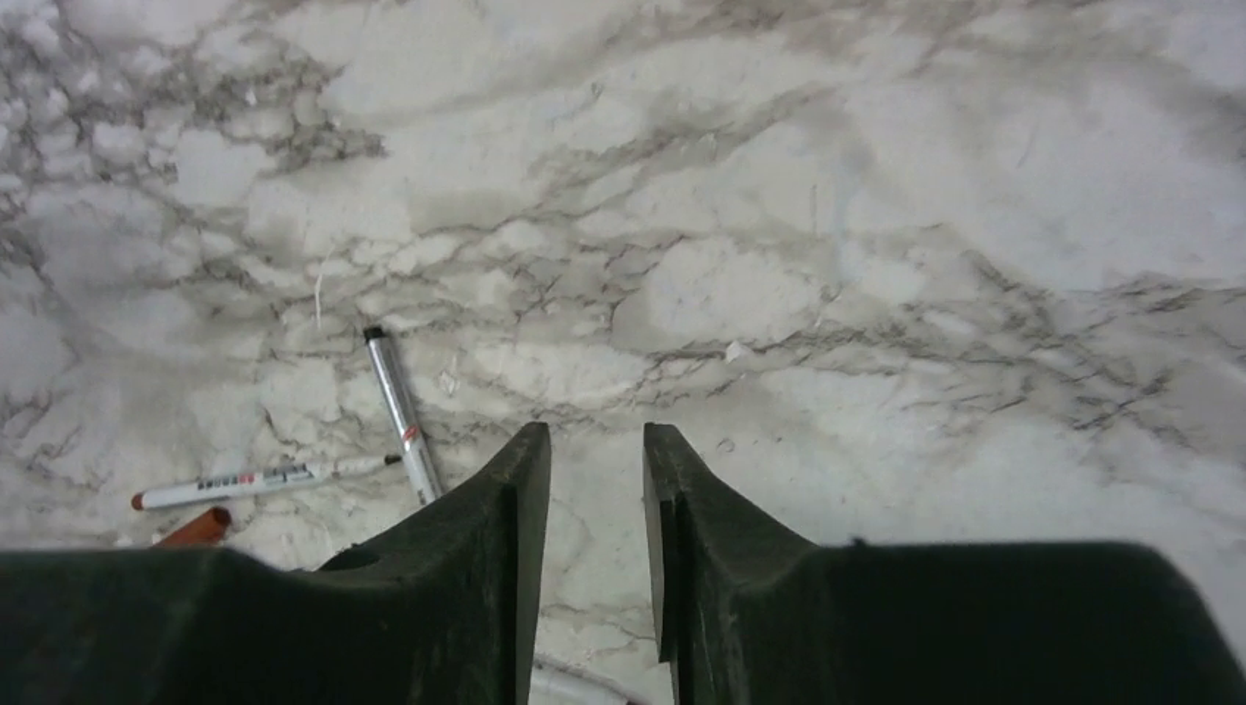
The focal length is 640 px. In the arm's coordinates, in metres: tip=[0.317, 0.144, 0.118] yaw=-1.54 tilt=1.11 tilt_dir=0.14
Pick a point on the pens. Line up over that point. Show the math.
Pens: pixel (257, 479)
Spot straight below the gripper: (669, 459)
Error right in the picture ≈ -0.179 m
Error up in the picture ≈ -0.005 m
Picture right, in the arm's axes = (cos(yaw), sin(yaw)) = (cos(-1.54), sin(-1.54)) = (0.031, -1.000)
Picture up, in the arm's axes = (-sin(yaw), cos(yaw)) = (1.000, 0.031)
Move = error right × picture right + error up × picture up = -0.179 × (0.031, -1.000) + (-0.005) × (1.000, 0.031) = (-0.011, 0.179) m
Goal = tip + move = (0.317, 0.144) + (-0.011, 0.179) = (0.306, 0.323) m
Distance to move = √((-0.011)² + 0.179²) = 0.179 m
Lined up to begin with (within 0.02 m)? 0.179 ≥ 0.02, so no
